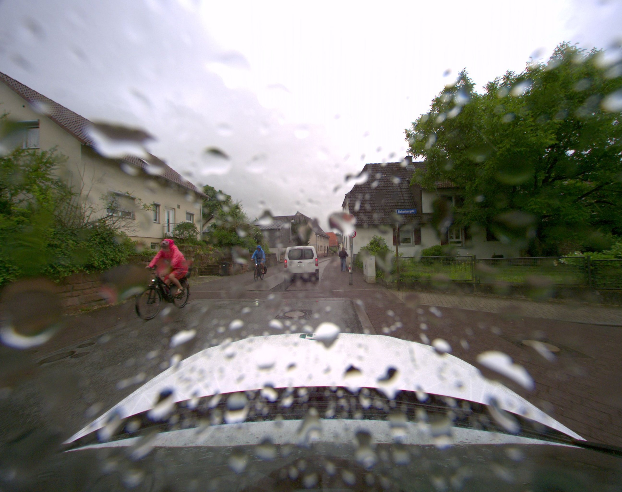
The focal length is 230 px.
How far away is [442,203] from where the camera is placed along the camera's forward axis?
1777cm

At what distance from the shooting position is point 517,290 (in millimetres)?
6995

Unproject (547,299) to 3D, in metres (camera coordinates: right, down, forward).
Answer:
(6.42, 1.50, 6.43)

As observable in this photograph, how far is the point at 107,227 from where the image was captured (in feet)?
22.1

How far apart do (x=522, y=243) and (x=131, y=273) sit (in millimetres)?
23024

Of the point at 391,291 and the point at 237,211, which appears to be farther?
the point at 237,211

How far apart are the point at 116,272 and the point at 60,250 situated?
1.75m

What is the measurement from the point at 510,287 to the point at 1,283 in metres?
12.2

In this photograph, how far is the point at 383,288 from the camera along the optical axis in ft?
25.6

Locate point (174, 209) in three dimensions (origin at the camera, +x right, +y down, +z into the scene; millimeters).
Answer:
(-10405, -2530, 17206)

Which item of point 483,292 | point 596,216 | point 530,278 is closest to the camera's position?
point 483,292

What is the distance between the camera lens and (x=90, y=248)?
6134 mm

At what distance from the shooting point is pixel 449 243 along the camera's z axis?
17.2 metres

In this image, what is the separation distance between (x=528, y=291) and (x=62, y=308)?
40.2 feet

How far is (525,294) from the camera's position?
6918 mm

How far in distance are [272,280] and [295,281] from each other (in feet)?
4.00

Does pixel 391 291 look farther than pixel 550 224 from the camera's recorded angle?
No

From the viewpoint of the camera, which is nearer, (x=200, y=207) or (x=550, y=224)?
(x=550, y=224)

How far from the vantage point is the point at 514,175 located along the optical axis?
11.1 m

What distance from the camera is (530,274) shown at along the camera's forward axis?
1000 centimetres

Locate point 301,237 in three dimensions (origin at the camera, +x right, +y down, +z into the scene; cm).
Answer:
(-263, -130, 4445)

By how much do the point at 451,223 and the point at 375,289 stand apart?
12400mm

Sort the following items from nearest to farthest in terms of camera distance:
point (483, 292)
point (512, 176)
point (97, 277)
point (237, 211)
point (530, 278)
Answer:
point (97, 277)
point (483, 292)
point (530, 278)
point (512, 176)
point (237, 211)
